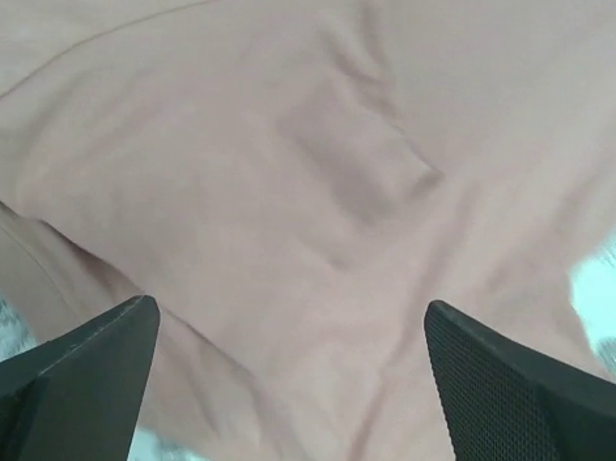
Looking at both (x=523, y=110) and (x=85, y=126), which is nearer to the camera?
(x=85, y=126)

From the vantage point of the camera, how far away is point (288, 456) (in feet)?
0.957

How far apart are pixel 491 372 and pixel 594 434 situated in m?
0.034

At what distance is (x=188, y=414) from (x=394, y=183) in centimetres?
17.1

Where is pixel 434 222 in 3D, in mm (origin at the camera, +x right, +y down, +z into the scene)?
(76, -4, 310)

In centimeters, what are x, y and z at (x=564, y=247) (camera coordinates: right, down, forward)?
(17.1, 1.2, 34.6)

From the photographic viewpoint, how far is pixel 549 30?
1.064 feet

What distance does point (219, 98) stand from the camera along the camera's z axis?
10.22 inches

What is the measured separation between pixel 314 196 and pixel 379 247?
1.98 inches

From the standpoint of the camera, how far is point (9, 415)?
0.073 metres

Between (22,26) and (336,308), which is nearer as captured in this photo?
(22,26)

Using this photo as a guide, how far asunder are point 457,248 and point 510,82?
106 millimetres

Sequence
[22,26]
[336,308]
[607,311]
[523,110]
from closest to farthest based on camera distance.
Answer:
[22,26]
[336,308]
[523,110]
[607,311]

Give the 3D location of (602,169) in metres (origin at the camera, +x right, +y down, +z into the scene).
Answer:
(0.198, -0.041, 0.351)

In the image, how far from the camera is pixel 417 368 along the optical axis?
1.037 ft

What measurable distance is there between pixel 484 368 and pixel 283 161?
0.619 feet

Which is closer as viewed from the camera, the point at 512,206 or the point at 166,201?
the point at 166,201

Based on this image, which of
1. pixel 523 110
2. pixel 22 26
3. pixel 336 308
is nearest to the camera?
pixel 22 26

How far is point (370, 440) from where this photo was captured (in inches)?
12.20

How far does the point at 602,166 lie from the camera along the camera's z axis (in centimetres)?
35.0

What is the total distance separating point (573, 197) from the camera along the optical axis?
0.345m

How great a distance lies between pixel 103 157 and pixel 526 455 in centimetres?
22.0

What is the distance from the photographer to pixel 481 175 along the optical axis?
31.8cm
